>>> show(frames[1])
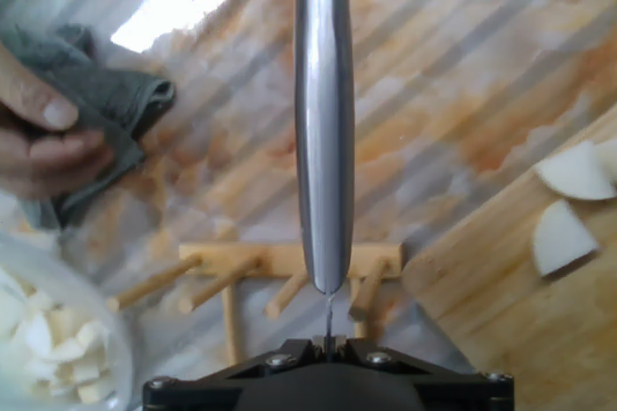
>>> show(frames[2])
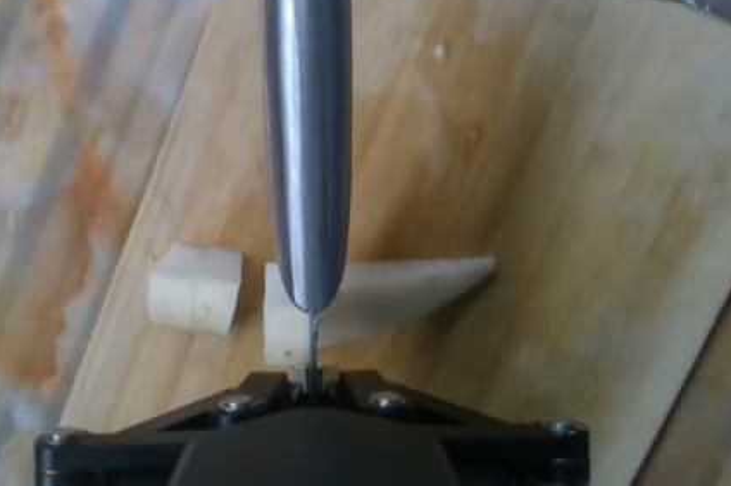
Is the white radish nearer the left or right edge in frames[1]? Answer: right
